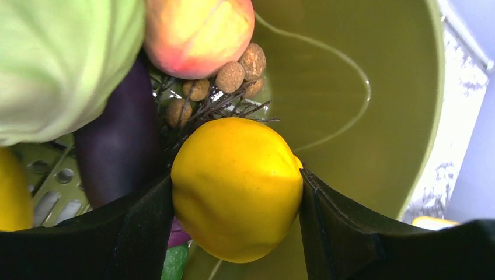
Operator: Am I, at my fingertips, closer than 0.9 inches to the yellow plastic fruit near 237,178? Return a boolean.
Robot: False
